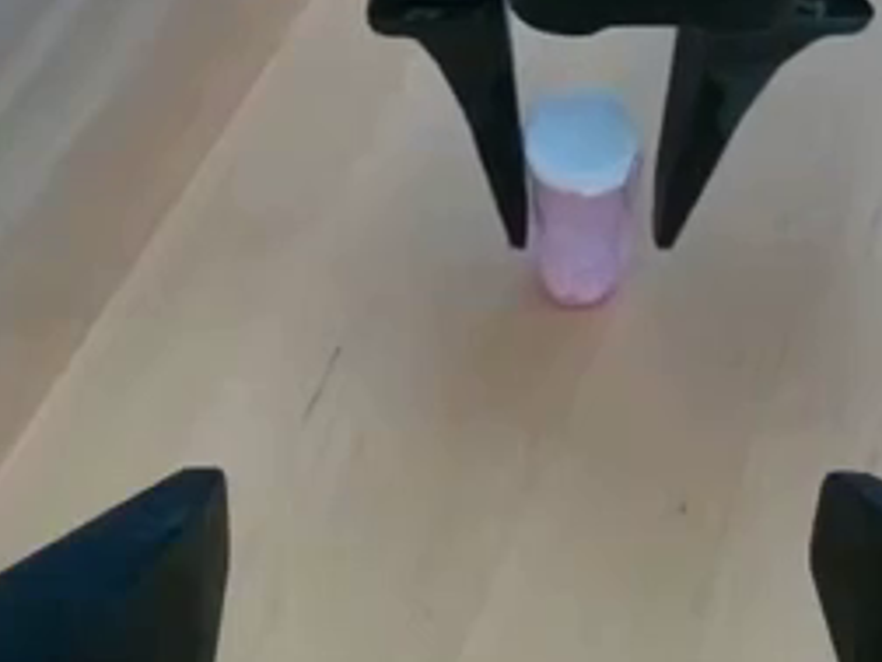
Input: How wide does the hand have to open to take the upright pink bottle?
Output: 2.5 cm.
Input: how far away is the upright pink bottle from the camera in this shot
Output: 26.9 cm.
